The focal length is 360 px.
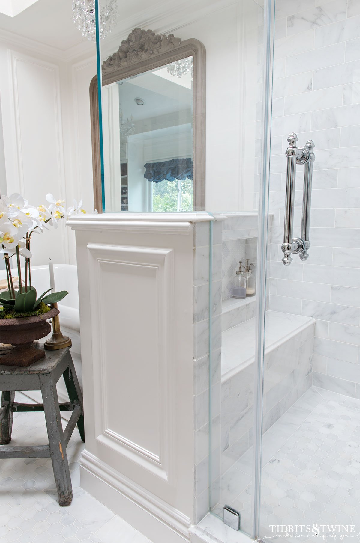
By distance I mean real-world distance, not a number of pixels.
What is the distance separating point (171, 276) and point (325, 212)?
545mm

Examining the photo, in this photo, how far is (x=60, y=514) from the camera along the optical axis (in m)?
1.25

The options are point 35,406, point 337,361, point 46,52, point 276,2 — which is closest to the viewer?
point 276,2

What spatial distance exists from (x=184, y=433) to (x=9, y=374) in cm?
66

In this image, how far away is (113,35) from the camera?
128cm

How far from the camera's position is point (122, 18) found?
1.27 metres

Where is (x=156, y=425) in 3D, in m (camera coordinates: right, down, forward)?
(-0.07, 0.48, 1.11)

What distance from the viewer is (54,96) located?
10.5 ft

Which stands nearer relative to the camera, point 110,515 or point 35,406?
point 110,515

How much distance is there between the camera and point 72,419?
58.0 inches

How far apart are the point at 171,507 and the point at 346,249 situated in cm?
100

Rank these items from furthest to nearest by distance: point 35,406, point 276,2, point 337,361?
point 35,406 → point 337,361 → point 276,2

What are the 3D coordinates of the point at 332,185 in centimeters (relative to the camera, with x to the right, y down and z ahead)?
(49, -28, 115)

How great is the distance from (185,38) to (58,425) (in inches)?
53.0

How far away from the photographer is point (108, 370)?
1259 millimetres

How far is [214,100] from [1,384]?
1.19 meters

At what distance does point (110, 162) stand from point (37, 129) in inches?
86.0

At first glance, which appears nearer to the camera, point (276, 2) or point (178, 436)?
point (276, 2)

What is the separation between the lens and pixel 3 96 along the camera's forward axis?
286cm

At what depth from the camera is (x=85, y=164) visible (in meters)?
3.28

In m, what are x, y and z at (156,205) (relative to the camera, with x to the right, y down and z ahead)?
(-0.07, -0.21, 1.11)

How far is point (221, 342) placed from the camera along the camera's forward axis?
3.39ft

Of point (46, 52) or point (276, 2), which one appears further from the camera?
point (46, 52)
